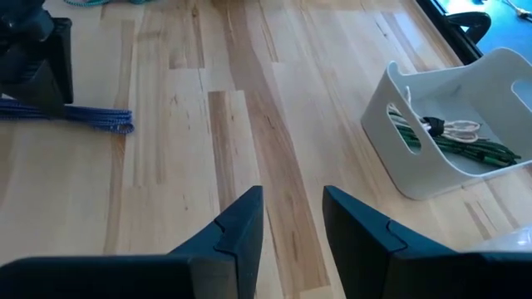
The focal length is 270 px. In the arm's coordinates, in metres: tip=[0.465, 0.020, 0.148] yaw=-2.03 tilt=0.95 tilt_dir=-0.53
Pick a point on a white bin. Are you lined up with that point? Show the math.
White bin: pixel (464, 92)
Where the gripper would land, going straight down: (265, 267)
Gap right in the image: about 0.275 m
Gap up in the image: about 0.230 m
Image right, in the arm's axes = (cos(yaw), sin(yaw)) = (cos(-2.03), sin(-2.03)) = (-0.443, -0.896)
Image up, in the arm's axes = (-sin(yaw), cos(yaw)) = (0.896, -0.443)
Move = gap right * image right + gap up * image up = 0.275 * (-0.443, -0.896) + 0.230 * (0.896, -0.443) = (0.084, -0.348) m
Goal = tip + move = (0.465, 0.020) + (0.084, -0.348) = (0.549, -0.328) m
Distance to move = sqrt(0.084^2 + (-0.348)^2) = 0.358 m
Lined up (within 0.02 m)? 0.358 >= 0.02, so no
